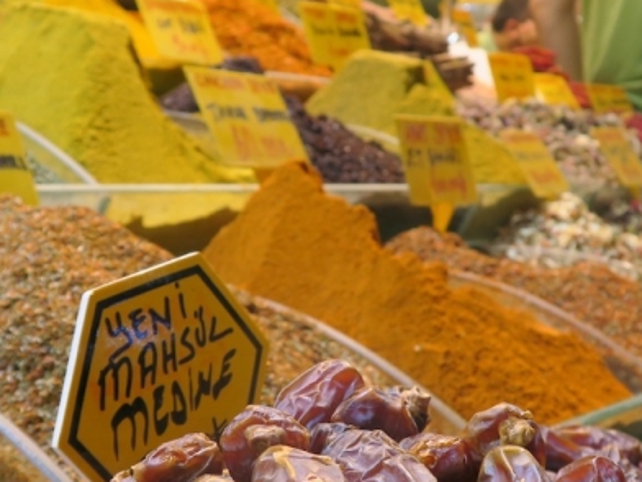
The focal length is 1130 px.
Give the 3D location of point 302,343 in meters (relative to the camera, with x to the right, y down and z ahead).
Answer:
(-0.02, 0.12, 1.30)

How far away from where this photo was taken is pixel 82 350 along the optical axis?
2.69ft

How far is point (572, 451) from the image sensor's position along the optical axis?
2.92ft

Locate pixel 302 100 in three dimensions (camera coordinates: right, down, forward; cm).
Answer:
(-4, -32, 262)

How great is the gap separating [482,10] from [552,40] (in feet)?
6.94

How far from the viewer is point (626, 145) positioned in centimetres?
269

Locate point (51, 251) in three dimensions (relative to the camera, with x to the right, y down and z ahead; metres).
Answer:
(-0.30, 0.01, 1.25)

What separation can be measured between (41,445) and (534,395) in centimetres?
64

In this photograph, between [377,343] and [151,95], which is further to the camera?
[151,95]

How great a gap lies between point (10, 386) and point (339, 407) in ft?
1.54

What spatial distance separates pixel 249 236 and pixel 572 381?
0.49 metres

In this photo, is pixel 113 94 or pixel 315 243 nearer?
pixel 315 243

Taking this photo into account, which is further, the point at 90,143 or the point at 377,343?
the point at 90,143

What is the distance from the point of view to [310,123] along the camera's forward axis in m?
2.23

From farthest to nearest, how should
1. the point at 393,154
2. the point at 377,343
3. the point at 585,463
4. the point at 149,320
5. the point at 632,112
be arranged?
the point at 632,112
the point at 393,154
the point at 377,343
the point at 149,320
the point at 585,463

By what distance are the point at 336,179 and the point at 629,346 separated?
61 centimetres

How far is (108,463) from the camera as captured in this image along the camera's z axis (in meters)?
0.85

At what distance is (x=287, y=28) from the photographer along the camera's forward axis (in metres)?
2.87

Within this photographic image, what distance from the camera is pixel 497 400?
1345 millimetres

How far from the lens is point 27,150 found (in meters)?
1.76

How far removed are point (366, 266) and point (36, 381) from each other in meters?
0.53

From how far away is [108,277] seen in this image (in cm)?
125

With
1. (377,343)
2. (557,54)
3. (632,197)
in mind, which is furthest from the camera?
(557,54)
